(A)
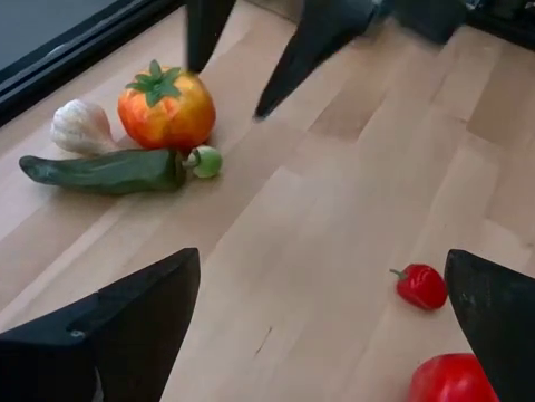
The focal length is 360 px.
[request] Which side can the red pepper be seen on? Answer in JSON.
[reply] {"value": "right"}
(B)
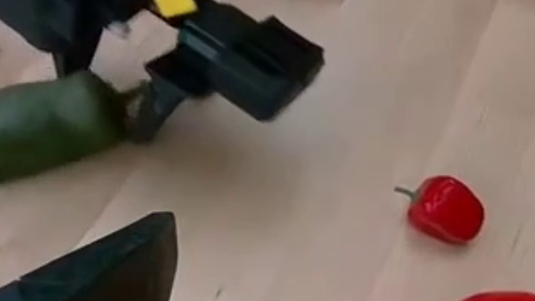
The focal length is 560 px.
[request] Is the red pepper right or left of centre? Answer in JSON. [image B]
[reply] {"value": "right"}
